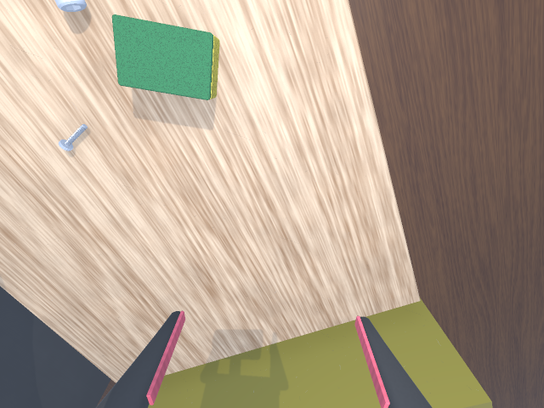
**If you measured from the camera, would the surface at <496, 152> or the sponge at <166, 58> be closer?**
the sponge at <166, 58>

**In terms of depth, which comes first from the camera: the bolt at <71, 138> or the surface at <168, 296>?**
the bolt at <71, 138>

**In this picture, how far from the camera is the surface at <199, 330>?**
~47.2 cm

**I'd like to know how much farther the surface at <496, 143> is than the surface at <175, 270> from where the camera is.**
~67.0 cm

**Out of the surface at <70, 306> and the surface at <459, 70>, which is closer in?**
the surface at <70, 306>

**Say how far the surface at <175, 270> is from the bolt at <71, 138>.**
~23.0 cm

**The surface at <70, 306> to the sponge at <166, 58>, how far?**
~44.9 cm

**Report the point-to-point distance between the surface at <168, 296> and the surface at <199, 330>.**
~9.5 cm

